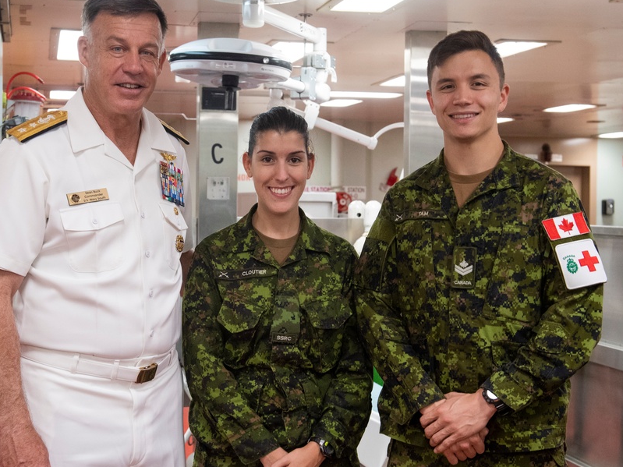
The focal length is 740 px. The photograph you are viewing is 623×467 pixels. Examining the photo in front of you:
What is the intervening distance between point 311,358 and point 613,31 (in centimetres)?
413

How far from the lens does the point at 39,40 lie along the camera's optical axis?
5566 mm

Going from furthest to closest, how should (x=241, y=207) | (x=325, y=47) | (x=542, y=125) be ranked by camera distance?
(x=542, y=125), (x=241, y=207), (x=325, y=47)

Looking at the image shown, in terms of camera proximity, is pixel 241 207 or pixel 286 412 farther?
pixel 241 207

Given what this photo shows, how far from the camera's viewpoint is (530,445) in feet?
6.29

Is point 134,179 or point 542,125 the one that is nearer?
point 134,179

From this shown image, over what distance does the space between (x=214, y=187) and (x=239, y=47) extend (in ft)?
5.19

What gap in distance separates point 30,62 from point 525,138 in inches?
371

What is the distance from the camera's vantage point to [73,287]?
6.05ft

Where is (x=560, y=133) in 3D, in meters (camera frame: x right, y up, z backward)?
(4.22, 1.69, -12.80)

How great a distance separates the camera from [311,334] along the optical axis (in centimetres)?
212

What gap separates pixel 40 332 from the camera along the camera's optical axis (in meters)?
1.83

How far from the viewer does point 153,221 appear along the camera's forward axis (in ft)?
6.64

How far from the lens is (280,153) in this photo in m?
2.22

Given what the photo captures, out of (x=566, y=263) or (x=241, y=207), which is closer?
(x=566, y=263)

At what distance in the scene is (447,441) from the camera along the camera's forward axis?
6.20 feet

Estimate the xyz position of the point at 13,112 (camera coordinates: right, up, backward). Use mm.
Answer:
(-1772, 719, -4385)

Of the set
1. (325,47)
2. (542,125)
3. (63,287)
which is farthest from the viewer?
(542,125)

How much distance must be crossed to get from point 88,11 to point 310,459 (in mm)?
1339

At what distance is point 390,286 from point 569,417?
183 centimetres

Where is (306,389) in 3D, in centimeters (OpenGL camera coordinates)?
(-1, -44, -209)

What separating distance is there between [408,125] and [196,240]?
1681 millimetres

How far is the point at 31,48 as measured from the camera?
585cm
